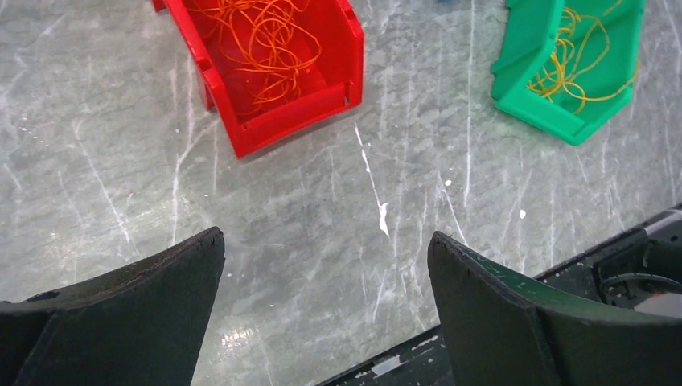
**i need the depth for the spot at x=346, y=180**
0.33 meters.

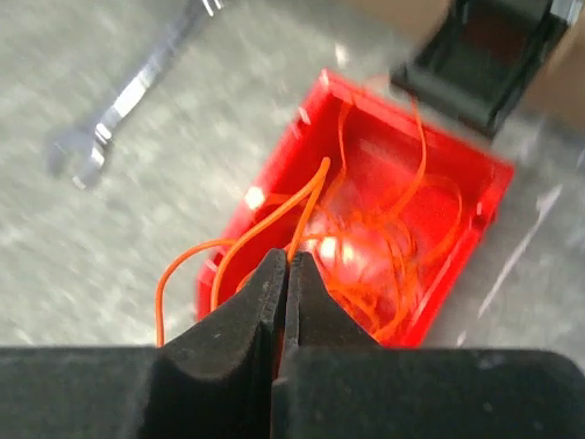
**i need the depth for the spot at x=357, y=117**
0.30 meters.

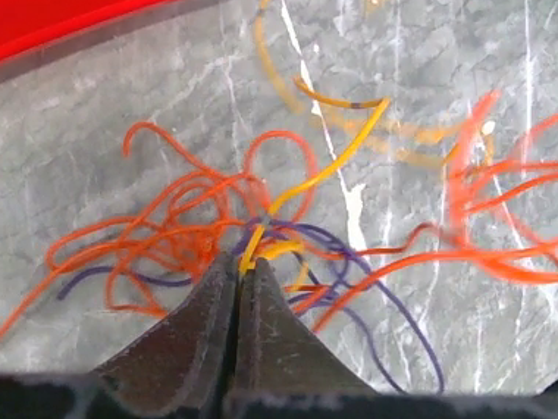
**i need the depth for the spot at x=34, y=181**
0.21 meters.

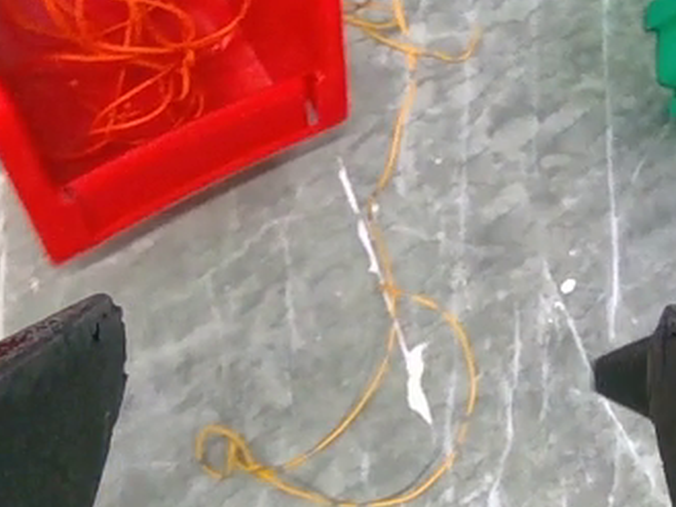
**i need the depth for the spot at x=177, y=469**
0.33 meters.

